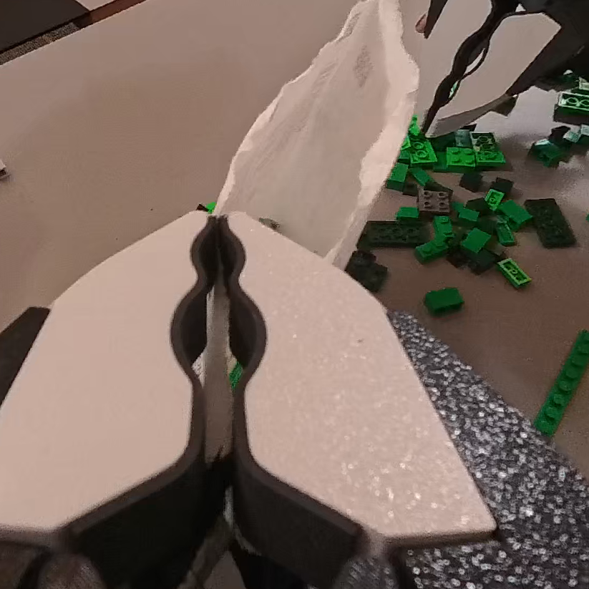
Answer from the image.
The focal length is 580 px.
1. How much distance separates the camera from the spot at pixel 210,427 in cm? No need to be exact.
19 cm
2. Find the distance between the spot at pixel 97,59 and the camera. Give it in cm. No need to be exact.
43 cm
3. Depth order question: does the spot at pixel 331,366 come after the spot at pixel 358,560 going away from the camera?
yes
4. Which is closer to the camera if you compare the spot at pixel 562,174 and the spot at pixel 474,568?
the spot at pixel 474,568
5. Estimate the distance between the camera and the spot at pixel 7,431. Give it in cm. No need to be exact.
7 cm
